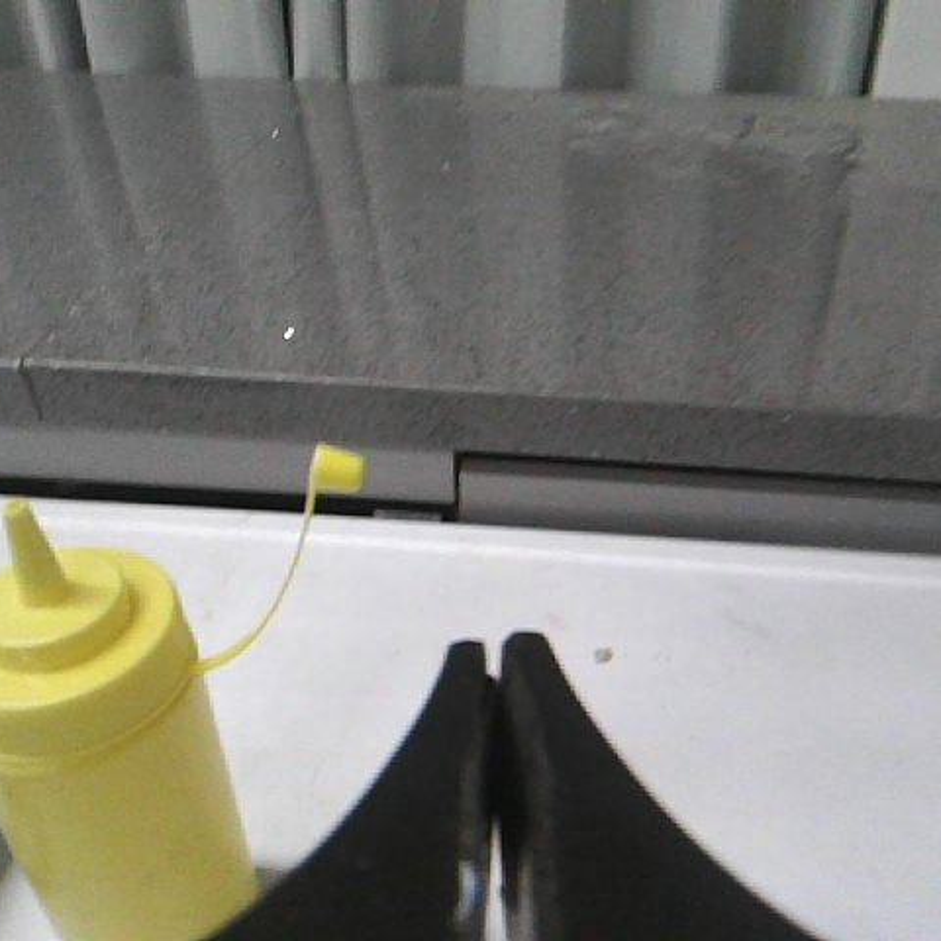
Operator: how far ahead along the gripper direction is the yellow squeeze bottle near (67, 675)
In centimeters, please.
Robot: 10.2 centimeters
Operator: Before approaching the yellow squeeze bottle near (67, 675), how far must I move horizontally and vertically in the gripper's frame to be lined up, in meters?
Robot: 0.107 meters left, then 0.063 meters down
